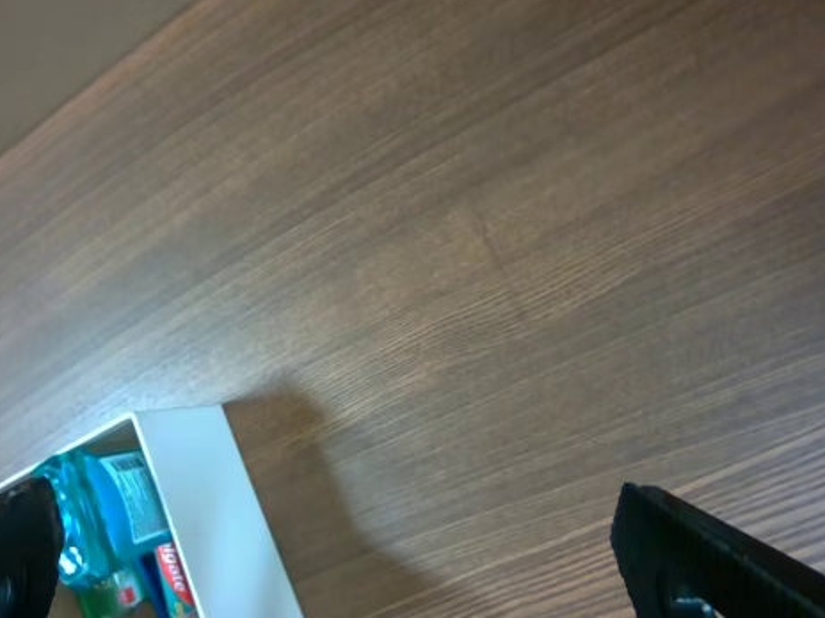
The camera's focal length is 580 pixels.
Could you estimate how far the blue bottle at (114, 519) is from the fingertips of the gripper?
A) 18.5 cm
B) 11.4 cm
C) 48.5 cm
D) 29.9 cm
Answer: D
